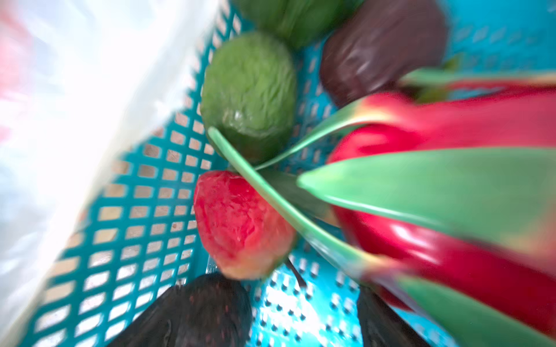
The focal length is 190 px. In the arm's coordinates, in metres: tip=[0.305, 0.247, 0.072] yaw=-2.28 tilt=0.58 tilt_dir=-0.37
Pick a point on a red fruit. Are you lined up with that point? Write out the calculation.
Red fruit: at (248, 237)
Spot straight below the gripper: (286, 259)
Offset right in the picture ≈ -0.015 m
Offset up in the picture ≈ 0.023 m
Picture right, in the arm's axes = (cos(yaw), sin(yaw)) = (cos(-2.28), sin(-2.28)) = (-0.651, -0.759)
Picture up, in the arm's axes = (-sin(yaw), cos(yaw)) = (0.759, -0.651)
Move = offset right × picture right + offset up × picture up = -0.015 × (-0.651, -0.759) + 0.023 × (0.759, -0.651) = (0.027, -0.004) m
Target = tip + move = (0.305, 0.247) + (0.027, -0.004) = (0.332, 0.243) m
Distance to move = √(0.027² + (-0.004)²) = 0.027 m
Lined up (within 0.02 m)? 0.027 ≥ 0.02, so no
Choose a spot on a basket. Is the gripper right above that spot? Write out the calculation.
Basket: at (151, 221)
Spot straight below the gripper: (286, 259)
Offset right in the picture ≈ -0.075 m
Offset up in the picture ≈ 0.029 m
Picture right, in the arm's axes = (cos(yaw), sin(yaw)) = (cos(-2.28), sin(-2.28)) = (-0.651, -0.759)
Picture up, in the arm's axes = (-sin(yaw), cos(yaw)) = (0.759, -0.651)
Move = offset right × picture right + offset up × picture up = -0.075 × (-0.651, -0.759) + 0.029 × (0.759, -0.651) = (0.071, 0.038) m
Target = tip + move = (0.305, 0.247) + (0.071, 0.038) = (0.376, 0.285) m
Distance to move = √(0.071² + 0.038²) = 0.081 m
Lined up (within 0.02 m)? 0.081 ≥ 0.02, so no
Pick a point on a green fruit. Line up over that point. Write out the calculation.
Green fruit: at (250, 88)
Spot straight below the gripper: (286, 259)
Offset right in the picture ≈ -0.012 m
Offset up in the picture ≈ 0.095 m
Picture right, in the arm's axes = (cos(yaw), sin(yaw)) = (cos(-2.28), sin(-2.28)) = (-0.651, -0.759)
Picture up, in the arm's axes = (-sin(yaw), cos(yaw)) = (0.759, -0.651)
Move = offset right × picture right + offset up × picture up = -0.012 × (-0.651, -0.759) + 0.095 × (0.759, -0.651) = (0.080, -0.053) m
Target = tip + move = (0.305, 0.247) + (0.080, -0.053) = (0.385, 0.194) m
Distance to move = √(0.080² + (-0.053)²) = 0.096 m
Already lined up (within 0.02 m)? 0.096 ≥ 0.02, so no
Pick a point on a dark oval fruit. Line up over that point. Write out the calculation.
Dark oval fruit: at (392, 39)
Spot straight below the gripper: (286, 259)
Offset right in the picture ≈ 0.058 m
Offset up in the picture ≈ 0.115 m
Picture right, in the arm's axes = (cos(yaw), sin(yaw)) = (cos(-2.28), sin(-2.28)) = (-0.651, -0.759)
Picture up, in the arm's axes = (-sin(yaw), cos(yaw)) = (0.759, -0.651)
Move = offset right × picture right + offset up × picture up = 0.058 × (-0.651, -0.759) + 0.115 × (0.759, -0.651) = (0.050, -0.119) m
Target = tip + move = (0.305, 0.247) + (0.050, -0.119) = (0.355, 0.128) m
Distance to move = √(0.050² + (-0.119)²) = 0.129 m
Already lined up (within 0.02 m)? 0.129 ≥ 0.02, so no
